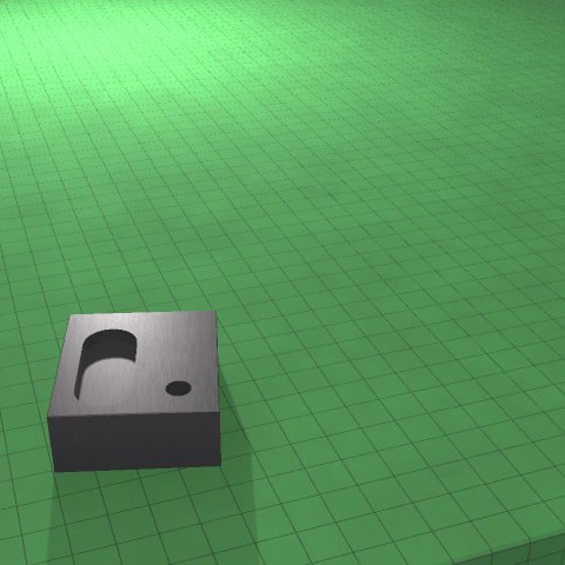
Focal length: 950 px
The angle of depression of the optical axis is 30 deg.
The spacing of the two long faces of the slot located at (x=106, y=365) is 0.030 m.
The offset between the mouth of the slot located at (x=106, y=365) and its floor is 0.008 m.
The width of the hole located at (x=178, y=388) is 0.013 m.
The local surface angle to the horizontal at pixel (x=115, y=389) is 0 deg.
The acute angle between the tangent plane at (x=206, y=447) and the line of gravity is 0 deg.
